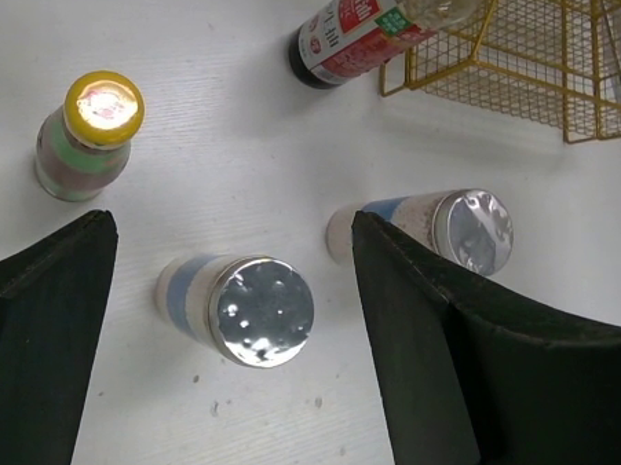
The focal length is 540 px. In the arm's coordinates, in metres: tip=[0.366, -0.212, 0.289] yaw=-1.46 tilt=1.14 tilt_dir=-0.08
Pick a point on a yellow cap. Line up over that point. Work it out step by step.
Yellow cap: pixel (102, 103)
Going straight down, the gripper lands at: (107, 258)
Offset right in the picture ~ -0.028 m
Offset up in the picture ~ 0.056 m
Picture right, in the arm's axes = (cos(yaw), sin(yaw)) = (cos(-1.46), sin(-1.46)) = (0.111, -0.994)
Picture up, in the arm's axes = (-sin(yaw), cos(yaw)) = (0.994, 0.111)
Move = offset right * picture right + offset up * picture up = -0.028 * (0.111, -0.994) + 0.056 * (0.994, 0.111) = (0.053, 0.034) m
Goal = tip + move = (0.366, -0.212) + (0.053, 0.034) = (0.419, -0.178) m
Length of the move = sqrt(0.053**2 + 0.034**2) = 0.063 m
Lined up to begin with (within 0.02 m)? 0.063 >= 0.02, so no
